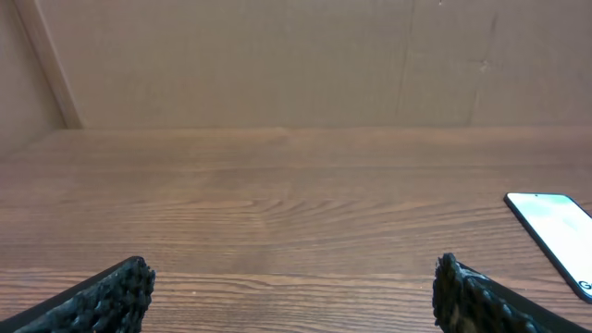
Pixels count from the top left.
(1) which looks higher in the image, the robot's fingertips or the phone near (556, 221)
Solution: The phone near (556, 221).
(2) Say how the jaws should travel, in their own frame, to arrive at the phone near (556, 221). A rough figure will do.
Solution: 0.30 meters right; 0.13 meters down; 0.21 meters forward.
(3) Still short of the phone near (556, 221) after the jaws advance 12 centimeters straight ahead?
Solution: Yes.
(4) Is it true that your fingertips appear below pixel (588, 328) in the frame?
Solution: No.
